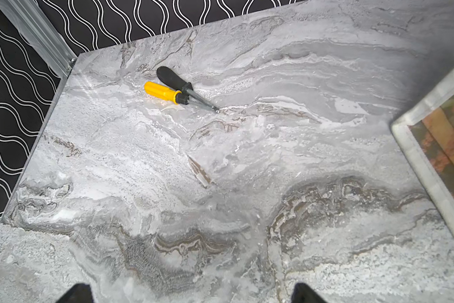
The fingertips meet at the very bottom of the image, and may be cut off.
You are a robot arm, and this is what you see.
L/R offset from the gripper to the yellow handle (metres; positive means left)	+0.056
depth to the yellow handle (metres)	0.362
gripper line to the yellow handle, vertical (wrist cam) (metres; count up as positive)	+0.019
